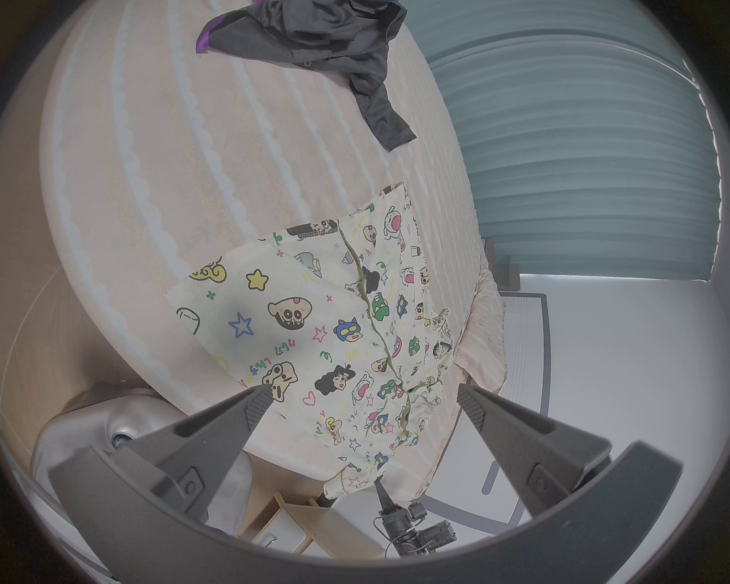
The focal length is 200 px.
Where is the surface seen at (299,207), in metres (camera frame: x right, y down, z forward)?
(-0.079, -0.104, 0.224)

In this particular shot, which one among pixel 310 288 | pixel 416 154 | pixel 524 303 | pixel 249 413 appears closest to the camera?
pixel 249 413

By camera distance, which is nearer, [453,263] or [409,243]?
[409,243]

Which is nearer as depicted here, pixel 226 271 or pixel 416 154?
pixel 226 271

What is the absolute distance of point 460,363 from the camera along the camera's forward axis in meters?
0.75

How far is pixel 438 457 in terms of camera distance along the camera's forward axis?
678 mm

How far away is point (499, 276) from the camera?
4.750 ft

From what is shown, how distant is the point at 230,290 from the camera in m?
0.17

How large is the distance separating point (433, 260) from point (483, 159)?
3.973 ft

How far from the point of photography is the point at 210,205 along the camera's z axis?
149mm

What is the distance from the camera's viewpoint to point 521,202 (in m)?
1.13

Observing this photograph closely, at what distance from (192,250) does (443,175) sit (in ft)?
2.51

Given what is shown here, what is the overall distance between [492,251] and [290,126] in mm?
1773

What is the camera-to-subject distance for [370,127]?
31.6cm

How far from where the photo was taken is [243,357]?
175 millimetres

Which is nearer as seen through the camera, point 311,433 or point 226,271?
point 226,271

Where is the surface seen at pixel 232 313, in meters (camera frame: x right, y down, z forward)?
(-0.126, 0.020, 0.168)

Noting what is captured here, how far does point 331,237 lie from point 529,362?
1224mm

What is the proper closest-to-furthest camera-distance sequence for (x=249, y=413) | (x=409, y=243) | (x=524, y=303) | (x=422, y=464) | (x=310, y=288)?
(x=249, y=413)
(x=310, y=288)
(x=409, y=243)
(x=422, y=464)
(x=524, y=303)

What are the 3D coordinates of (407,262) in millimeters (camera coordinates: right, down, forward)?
(94, -63, 413)

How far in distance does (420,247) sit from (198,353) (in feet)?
1.46

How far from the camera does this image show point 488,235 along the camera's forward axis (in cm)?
148.3

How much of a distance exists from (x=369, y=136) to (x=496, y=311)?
113.0 cm
